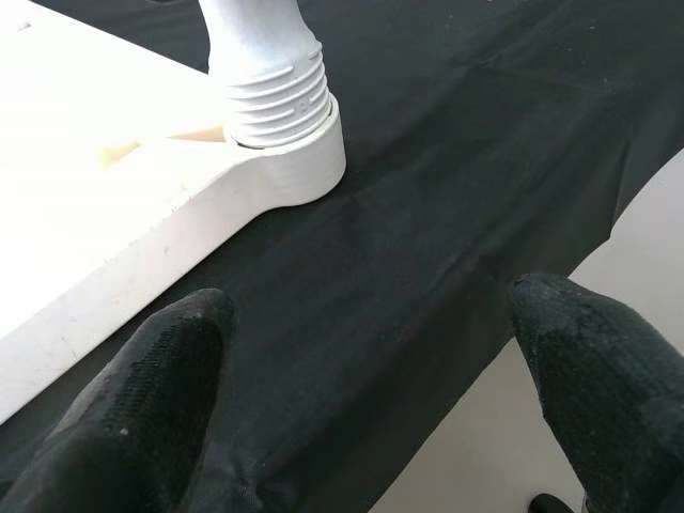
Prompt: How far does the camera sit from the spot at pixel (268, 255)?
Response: 20.2 cm.

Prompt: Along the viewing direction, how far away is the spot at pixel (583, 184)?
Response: 22.2 cm.

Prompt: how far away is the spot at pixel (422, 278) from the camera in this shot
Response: 18.4 cm.

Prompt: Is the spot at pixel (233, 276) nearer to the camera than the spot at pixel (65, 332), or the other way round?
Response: The spot at pixel (65, 332).

